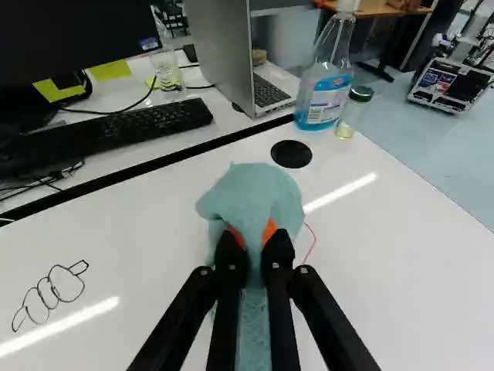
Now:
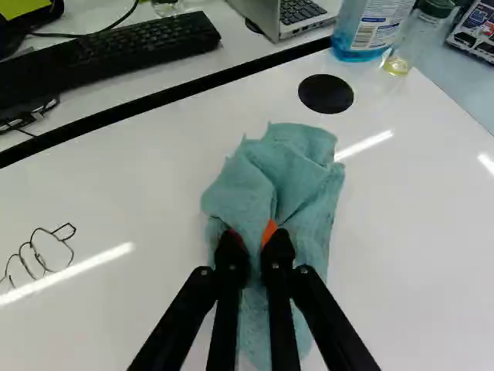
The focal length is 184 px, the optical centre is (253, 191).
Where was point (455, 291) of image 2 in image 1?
[401, 307]
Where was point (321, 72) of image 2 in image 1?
[287, 138]
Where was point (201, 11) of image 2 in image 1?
[200, 98]
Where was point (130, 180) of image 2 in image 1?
[136, 224]
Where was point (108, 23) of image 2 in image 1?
[128, 104]
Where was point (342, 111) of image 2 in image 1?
[303, 166]
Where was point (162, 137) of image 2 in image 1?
[165, 190]
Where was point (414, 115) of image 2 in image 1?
[358, 167]
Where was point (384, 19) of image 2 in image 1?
[327, 104]
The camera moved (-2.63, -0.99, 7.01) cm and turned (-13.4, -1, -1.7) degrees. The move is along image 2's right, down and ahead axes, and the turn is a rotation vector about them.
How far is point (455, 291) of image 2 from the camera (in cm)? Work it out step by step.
In image 1: (401, 307)
Lens distortion: too large to triangulate
Estimated depth ≈ 19.4 cm
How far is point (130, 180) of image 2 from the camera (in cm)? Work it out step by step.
In image 1: (136, 224)
Lens distortion: small
Without the rotation = (136, 224) rotated by (13.4, 1, 1.7) degrees = (142, 177)
Shift in x = 142 - 130 = 12 px
Pixels from centre = 142 - 253 = -111 px
Depth = (focal length * move right - pixels from centre * move ahead) / shift = (184 * (-2.63) - (-111) * 7.01) / 12 = (-483.92 - (-778.11)) / 12 = 294.19 / 12 = 24.5 cm
